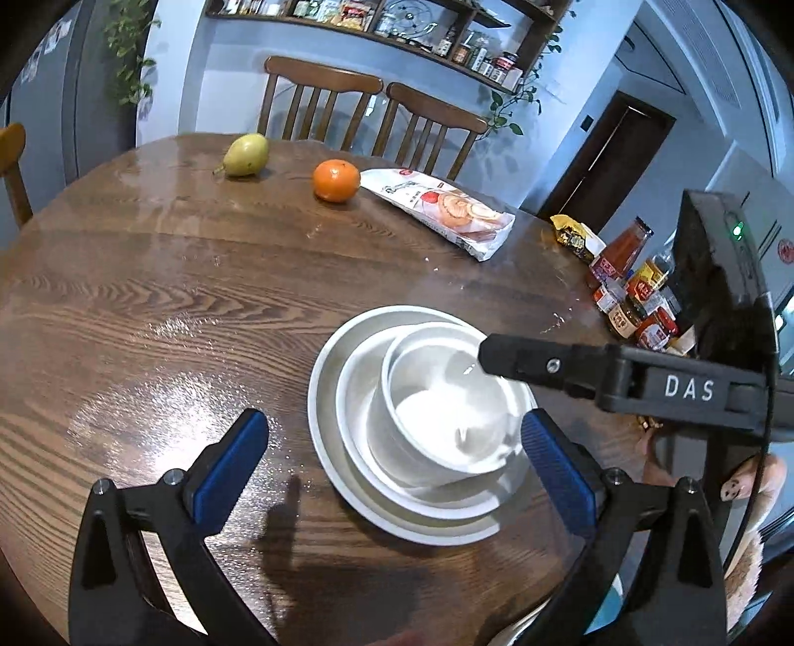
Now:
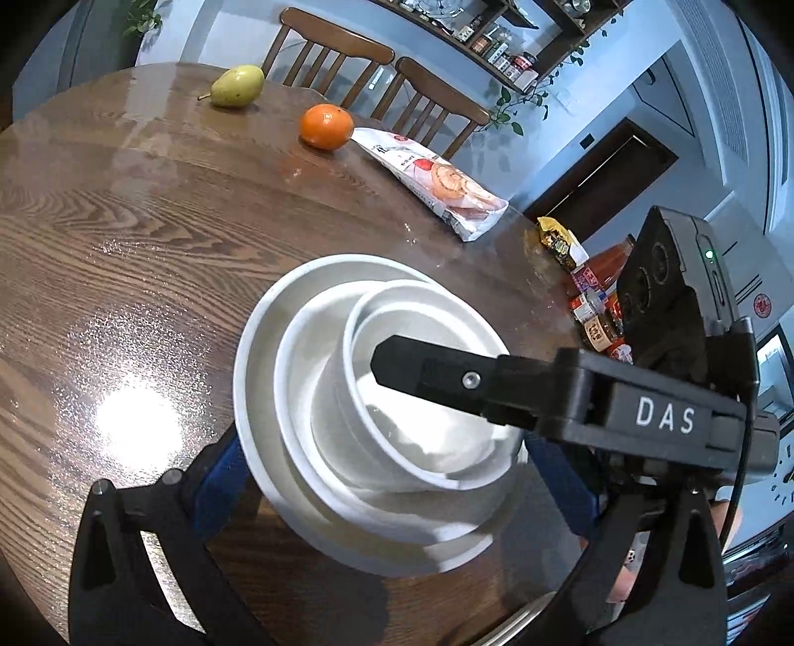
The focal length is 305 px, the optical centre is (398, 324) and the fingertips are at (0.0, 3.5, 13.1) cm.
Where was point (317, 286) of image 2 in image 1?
[357, 340]
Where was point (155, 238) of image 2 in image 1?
[212, 312]
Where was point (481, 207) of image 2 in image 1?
[488, 228]
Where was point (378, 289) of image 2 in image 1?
[407, 332]
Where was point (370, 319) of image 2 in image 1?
[402, 357]
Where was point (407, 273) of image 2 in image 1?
[431, 315]
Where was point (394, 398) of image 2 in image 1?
[425, 413]
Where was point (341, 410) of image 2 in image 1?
[389, 430]
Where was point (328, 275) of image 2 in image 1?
[364, 329]
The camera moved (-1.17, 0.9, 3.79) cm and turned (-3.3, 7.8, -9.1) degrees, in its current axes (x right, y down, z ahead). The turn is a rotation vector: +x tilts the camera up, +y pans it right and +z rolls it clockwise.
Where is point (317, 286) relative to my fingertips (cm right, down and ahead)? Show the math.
Match in image 1: (357, 340)
Lens distortion: small
Corrected for the turn = (357, 340) rotated by (3.3, -7.8, 9.1) degrees = (313, 312)
Disparity in y = 312 - 286 = 26 px
Pixels from centre = 312 - 324 = -12 px
Depth = (focal length * move down - pixels from centre * move ahead) / disparity = (305 * 0.9 - (-12) * 3.79) / 26 = (274.5 - (-45.48)) / 26 = 319.98 / 26 = 12.3 cm
Right of the camera = (x - centre x) * depth / focal length = (317 - 398) * 12.3 / 305 = -3.3 cm
Down from the camera = (y - centre y) * depth / focal length = (286 - 324) * 12.3 / 305 = -1.5 cm
From the fingertips = (right, down, depth) - fingertips = (-3.3, -1.5, 12.3) - (0.0, 3.5, 13.1) = (-3.3, -5.0, -0.8) cm
Between the fingers? no
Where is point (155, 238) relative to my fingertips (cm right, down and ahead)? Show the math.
Match in image 1: (212, 312)
Lens distortion: too large to triangulate
Estimated depth ~ 13.6 cm
Right of the camera ~ -14.8 cm
Down from the camera ~ -5.2 cm
From the fingertips = (right, down, depth) - fingertips = (-14.8, -5.2, 13.6) - (0.0, 3.5, 13.1) = (-14.8, -8.7, 0.5) cm
Between the fingers? no
